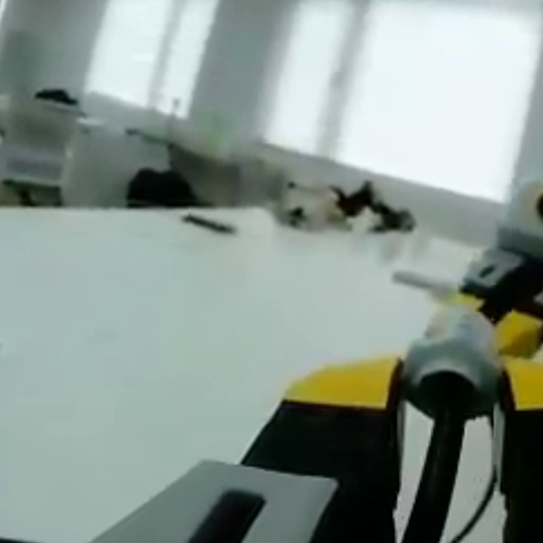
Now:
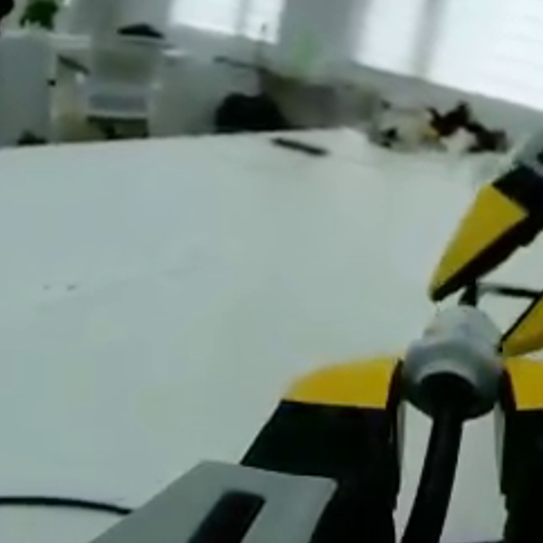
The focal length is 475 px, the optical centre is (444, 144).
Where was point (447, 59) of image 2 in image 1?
[352, 140]
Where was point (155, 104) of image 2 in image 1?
[69, 173]
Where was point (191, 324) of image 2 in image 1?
[112, 387]
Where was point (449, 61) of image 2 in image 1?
[354, 142]
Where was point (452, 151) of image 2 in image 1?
[357, 230]
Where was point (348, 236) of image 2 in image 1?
[257, 311]
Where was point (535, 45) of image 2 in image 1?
[438, 126]
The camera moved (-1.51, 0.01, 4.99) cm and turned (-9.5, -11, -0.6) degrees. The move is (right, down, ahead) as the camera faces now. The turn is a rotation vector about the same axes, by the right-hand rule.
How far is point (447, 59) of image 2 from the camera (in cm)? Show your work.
Same point in image 1: (352, 140)
Lens distortion: small
Without the rotation = (352, 140) rotated by (9.5, 11, 0.6) degrees = (444, 60)
Shift in x = 444 − 447 = -3 px, too small to triangulate
Depth ≈ 257.8 cm
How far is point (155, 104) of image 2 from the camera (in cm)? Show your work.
Same point in image 1: (69, 173)
Lens distortion: too large to triangulate
Depth ≈ 252.9 cm
